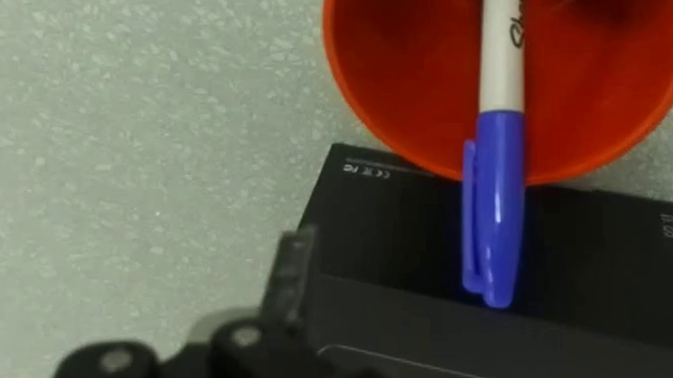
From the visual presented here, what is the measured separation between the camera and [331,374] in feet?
0.33

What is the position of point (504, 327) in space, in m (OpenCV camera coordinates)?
(0.058, 0.048, 0.257)

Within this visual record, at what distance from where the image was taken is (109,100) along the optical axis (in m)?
0.34

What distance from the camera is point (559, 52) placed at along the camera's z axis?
0.725 ft

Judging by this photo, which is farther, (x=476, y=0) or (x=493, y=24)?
(x=476, y=0)

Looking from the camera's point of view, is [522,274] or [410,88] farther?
[522,274]

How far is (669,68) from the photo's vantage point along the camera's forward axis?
0.17 metres

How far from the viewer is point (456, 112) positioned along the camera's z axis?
0.22m

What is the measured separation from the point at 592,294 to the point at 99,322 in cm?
30.9

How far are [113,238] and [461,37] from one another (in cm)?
24.2

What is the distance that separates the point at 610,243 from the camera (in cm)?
27.6

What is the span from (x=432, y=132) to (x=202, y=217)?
189 millimetres

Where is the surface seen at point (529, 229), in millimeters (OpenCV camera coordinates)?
(74, 15, 282)

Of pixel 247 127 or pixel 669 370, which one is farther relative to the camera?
pixel 247 127

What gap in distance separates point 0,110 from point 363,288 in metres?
0.21

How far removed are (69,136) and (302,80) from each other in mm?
128

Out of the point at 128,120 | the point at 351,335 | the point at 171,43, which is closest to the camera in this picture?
the point at 351,335

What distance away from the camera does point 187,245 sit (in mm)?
390

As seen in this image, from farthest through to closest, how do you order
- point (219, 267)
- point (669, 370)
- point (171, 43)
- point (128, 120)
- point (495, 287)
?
point (219, 267) > point (128, 120) > point (171, 43) > point (669, 370) > point (495, 287)

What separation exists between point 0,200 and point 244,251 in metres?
0.14

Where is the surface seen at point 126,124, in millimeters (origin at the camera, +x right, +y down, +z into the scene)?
(-96, -30, 345)

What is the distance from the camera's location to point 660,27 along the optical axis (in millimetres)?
176

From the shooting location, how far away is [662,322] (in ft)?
0.82
